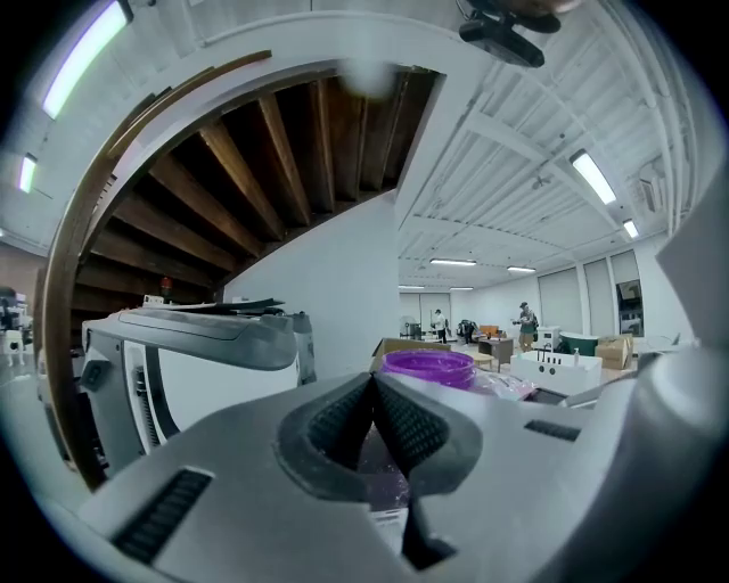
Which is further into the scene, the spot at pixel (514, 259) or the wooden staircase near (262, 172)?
The spot at pixel (514, 259).
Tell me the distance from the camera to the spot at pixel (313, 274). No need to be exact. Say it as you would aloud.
One hundred fifty-six centimetres.
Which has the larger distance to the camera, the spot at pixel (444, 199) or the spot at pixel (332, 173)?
The spot at pixel (444, 199).
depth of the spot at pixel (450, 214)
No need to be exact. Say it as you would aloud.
Two hundred forty-two centimetres.
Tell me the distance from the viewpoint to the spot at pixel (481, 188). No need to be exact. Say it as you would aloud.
One hundred seventy-seven centimetres.
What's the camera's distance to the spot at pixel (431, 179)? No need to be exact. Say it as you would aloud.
One hundred forty-four centimetres.
